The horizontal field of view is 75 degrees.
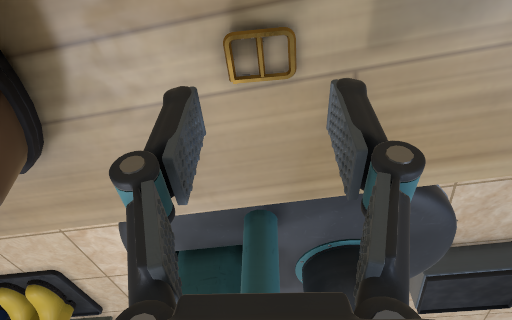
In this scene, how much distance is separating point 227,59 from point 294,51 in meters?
0.034

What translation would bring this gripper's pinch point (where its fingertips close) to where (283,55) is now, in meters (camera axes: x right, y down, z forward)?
(0.011, -0.039, 0.037)

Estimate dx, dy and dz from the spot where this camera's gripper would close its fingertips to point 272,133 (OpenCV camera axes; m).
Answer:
(0.007, -0.002, 0.072)

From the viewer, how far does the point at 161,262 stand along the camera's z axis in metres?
0.079

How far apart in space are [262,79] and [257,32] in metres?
0.025

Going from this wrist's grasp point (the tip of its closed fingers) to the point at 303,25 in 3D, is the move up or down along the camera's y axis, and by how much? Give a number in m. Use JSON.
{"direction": "up", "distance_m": 0.050}

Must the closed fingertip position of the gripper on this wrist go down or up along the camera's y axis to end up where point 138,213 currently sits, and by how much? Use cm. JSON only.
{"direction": "down", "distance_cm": 2.9}

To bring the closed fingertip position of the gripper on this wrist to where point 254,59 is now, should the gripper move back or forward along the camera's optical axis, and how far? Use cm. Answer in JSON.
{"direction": "forward", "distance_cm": 3.8}

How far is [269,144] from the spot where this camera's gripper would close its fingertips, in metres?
0.078

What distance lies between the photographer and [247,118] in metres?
0.200

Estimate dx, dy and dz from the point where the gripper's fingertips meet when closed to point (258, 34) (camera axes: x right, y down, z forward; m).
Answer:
(-0.002, -0.046, 0.026)

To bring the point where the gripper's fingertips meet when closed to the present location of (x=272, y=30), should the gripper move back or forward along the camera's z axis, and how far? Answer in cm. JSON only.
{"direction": "forward", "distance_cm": 2.5}

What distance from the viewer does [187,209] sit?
0.259 metres

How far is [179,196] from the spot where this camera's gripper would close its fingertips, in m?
0.044

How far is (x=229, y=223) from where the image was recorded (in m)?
0.499

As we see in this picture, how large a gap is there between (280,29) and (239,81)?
0.113ft

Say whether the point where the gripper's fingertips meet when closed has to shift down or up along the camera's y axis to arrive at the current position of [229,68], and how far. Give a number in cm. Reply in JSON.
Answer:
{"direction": "up", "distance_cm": 3.3}

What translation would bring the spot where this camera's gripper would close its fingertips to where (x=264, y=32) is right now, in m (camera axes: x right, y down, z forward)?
(0.001, -0.047, 0.025)

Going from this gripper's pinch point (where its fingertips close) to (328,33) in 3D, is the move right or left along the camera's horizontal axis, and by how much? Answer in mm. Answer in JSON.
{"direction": "right", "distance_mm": 32}

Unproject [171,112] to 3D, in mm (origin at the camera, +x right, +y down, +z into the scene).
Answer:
(-31, -17, 123)
